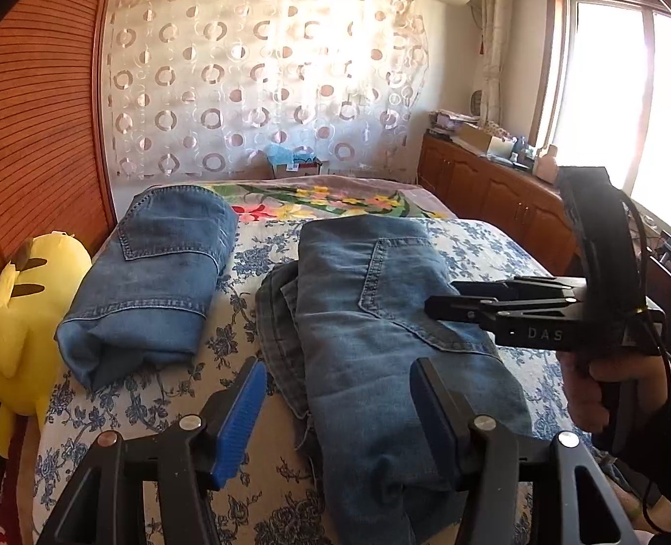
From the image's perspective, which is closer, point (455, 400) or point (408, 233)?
point (455, 400)

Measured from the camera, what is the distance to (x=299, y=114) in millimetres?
1889

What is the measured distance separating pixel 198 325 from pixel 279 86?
2.00m

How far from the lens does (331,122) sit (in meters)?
1.97

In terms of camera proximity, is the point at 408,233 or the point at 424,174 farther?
the point at 424,174

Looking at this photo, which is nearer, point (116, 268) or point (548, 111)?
point (116, 268)

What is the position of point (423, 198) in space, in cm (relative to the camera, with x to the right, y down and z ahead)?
(46.4, -39.6, 152.4)

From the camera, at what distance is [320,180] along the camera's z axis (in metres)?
1.44

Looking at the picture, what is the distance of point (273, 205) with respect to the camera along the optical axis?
3.998ft

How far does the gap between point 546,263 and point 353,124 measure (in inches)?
61.74

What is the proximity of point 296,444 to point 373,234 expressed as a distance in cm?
19.8

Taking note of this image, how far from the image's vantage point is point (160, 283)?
239 millimetres

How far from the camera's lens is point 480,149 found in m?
1.70

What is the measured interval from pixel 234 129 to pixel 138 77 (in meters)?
0.83

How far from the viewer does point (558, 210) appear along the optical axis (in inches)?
47.11

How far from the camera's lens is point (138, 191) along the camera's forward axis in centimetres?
180.8

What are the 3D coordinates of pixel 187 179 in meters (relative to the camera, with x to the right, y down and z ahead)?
(-1.048, -0.670, 1.895)

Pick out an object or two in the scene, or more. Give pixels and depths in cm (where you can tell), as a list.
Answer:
- floral bedspread (150,403): 18.8 cm
- pants (385,334): 19.6 cm
- yellow plush toy (23,315)
